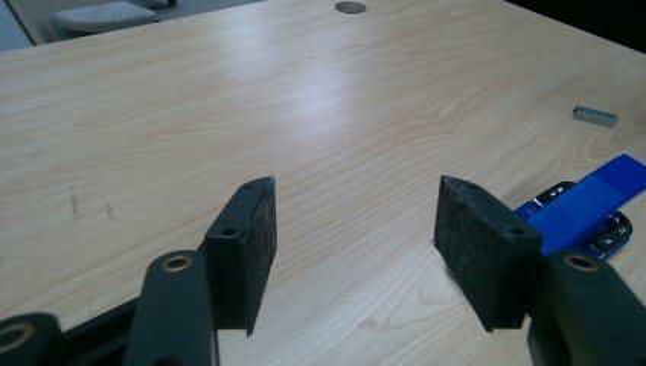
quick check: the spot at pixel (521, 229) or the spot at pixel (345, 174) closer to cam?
The spot at pixel (521, 229) is closer to the camera.
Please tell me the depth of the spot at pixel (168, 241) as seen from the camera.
Roughly 21.6 cm from the viewpoint.
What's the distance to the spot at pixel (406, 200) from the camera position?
Approximately 24.8 cm.
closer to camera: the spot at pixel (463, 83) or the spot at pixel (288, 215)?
Should be the spot at pixel (288, 215).
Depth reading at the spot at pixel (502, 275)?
7.1 cm.
